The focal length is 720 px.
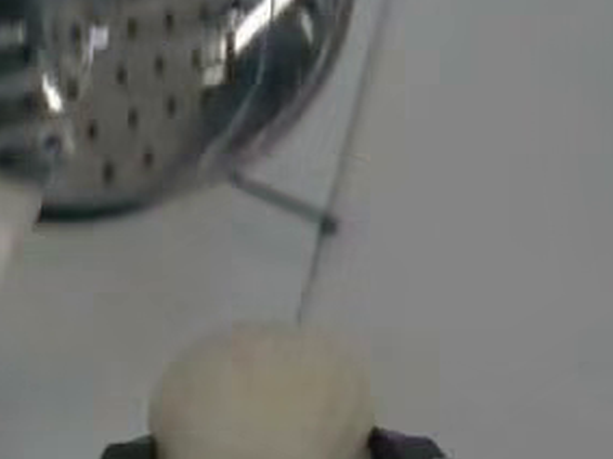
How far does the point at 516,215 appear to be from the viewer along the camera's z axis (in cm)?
75.2

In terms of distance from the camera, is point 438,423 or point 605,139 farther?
point 605,139

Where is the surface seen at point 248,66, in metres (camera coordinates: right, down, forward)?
(-0.033, -0.088, 0.396)

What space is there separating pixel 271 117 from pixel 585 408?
1.884 feet

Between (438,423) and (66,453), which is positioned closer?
(66,453)

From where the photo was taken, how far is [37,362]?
468mm

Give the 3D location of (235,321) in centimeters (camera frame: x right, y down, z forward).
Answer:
(-5.8, 7.4, 56.5)

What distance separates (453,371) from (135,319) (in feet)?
1.03

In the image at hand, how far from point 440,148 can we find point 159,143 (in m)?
0.39

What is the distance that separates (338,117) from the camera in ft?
2.16

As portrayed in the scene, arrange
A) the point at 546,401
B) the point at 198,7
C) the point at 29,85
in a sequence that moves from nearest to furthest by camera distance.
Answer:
the point at 29,85
the point at 198,7
the point at 546,401

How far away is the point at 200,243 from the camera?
0.56 metres

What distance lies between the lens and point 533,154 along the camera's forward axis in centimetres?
78.1

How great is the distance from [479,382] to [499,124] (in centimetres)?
26.3

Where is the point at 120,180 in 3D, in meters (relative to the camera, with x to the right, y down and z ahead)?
(-0.098, -0.025, 0.368)

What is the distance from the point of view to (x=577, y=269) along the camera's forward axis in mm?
796

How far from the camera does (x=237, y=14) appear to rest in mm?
403

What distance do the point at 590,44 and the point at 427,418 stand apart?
0.47m

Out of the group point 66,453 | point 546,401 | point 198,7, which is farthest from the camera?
point 546,401

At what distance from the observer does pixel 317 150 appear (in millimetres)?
638

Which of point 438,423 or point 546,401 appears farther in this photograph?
point 546,401

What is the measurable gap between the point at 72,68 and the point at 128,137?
1.74 inches

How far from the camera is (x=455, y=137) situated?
72.2cm
